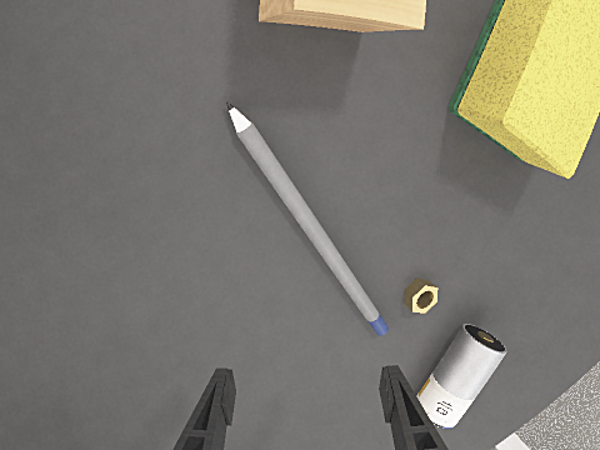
Question: Give me the depth of the nut @ 424,299.
Answer: 21.6 cm.

Question: Is the surface at 204,109 nearer to the camera than the battery @ 460,375, or the other way round?
Answer: The surface at 204,109.

Question: Out of the sponge @ 541,78 and the surface at 121,360, which one is the farther away?
Answer: The surface at 121,360.

Question: Does the pen @ 304,216 or the surface at 58,96 sit farther from the camera?
Answer: The pen @ 304,216.

Question: Could you work out the distance between the nut @ 424,299 and the surface at 369,3?
Answer: 15.8 cm.

Question: How far is the surface at 76,416 from where the picture was taken?
Answer: 17.6 cm.

Question: Camera distance of the surface at 369,3?
Answer: 10.8 cm.

